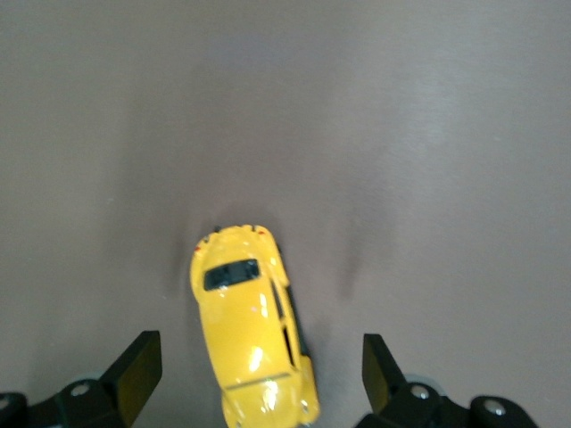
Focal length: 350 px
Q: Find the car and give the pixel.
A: [245, 321]
